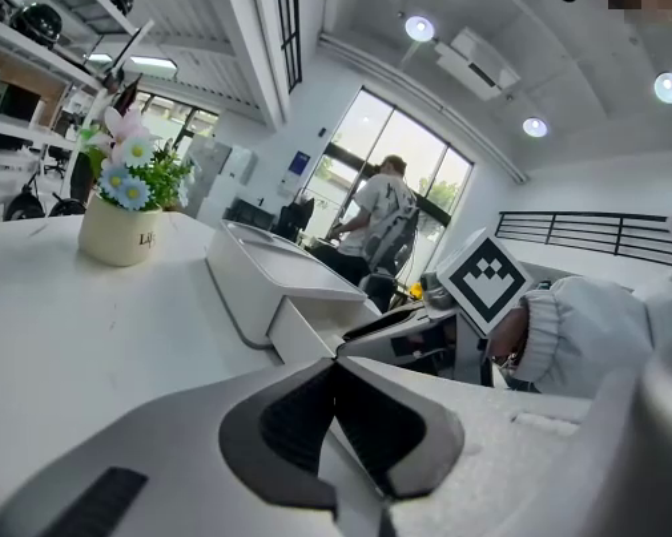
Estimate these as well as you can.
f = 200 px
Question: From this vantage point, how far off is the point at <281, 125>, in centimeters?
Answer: 342.7cm

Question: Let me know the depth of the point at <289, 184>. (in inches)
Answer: 146.7in

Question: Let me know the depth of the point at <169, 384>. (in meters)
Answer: 0.122m

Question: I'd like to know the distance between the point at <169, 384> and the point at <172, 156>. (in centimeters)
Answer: 25.9cm

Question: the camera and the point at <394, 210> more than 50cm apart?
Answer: yep

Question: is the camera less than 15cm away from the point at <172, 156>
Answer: nope

